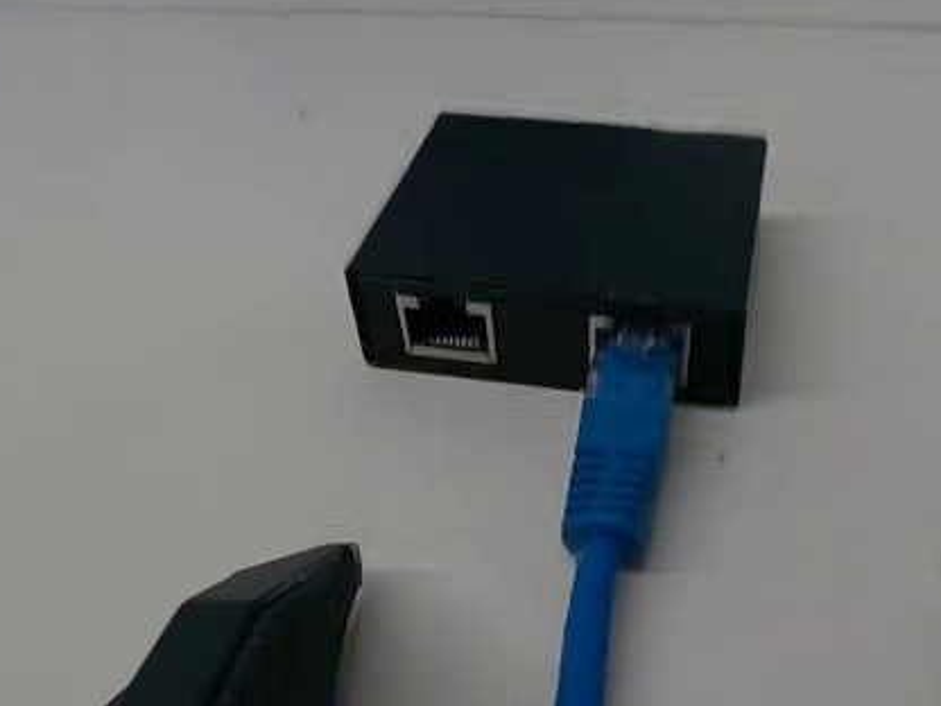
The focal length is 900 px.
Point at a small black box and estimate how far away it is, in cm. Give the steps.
Pixel: (525, 236)
Endpoints: (369, 231), (749, 272)
Apparent span = √((749 − 369)² + (272 − 231)²) = 382 px
True span ≈ 5.5 cm
Distance from the camera = focal length × true span ÷ apparent span = 900 × 5.5 ÷ 382 = 13.0 cm
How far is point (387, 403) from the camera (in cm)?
13.3
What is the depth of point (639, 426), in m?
0.112
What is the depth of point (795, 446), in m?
0.125
